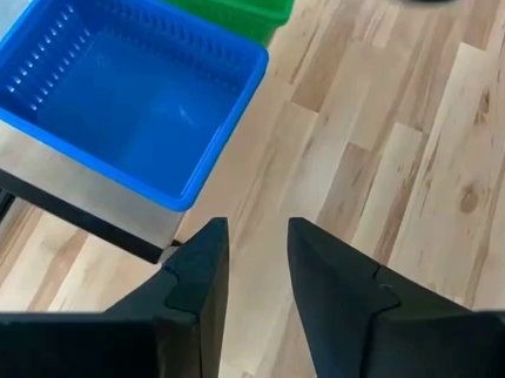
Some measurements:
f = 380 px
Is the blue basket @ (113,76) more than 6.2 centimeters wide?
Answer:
yes
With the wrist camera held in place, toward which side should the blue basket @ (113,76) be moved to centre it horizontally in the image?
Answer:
right
